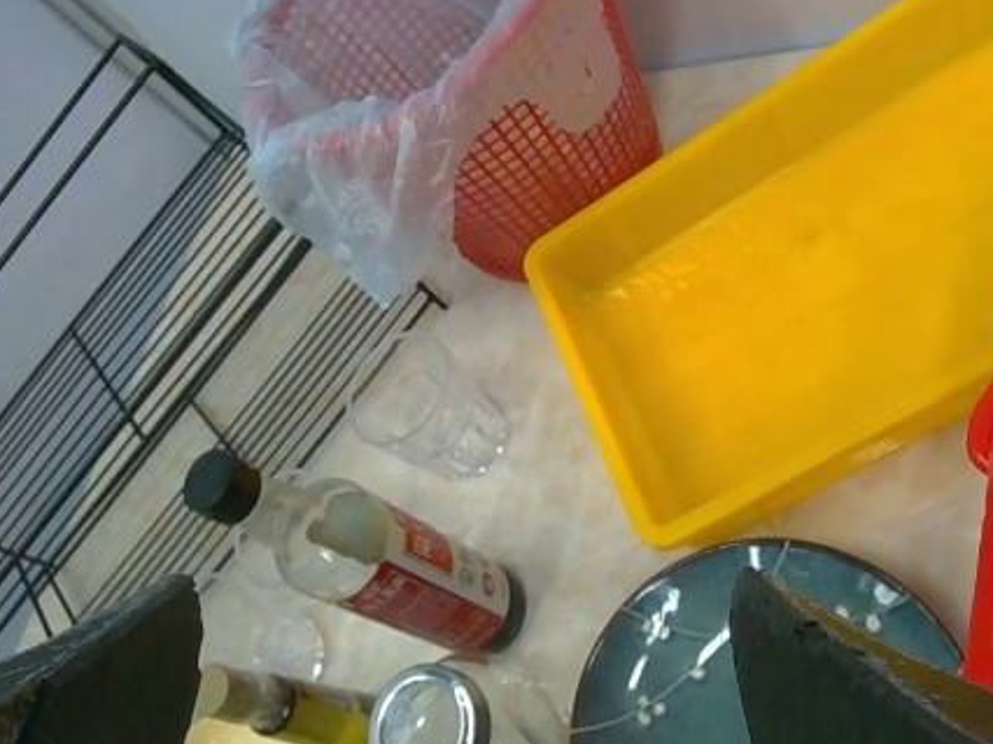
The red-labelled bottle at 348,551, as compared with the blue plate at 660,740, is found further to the left in the image.
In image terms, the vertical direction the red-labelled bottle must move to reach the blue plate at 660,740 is down.
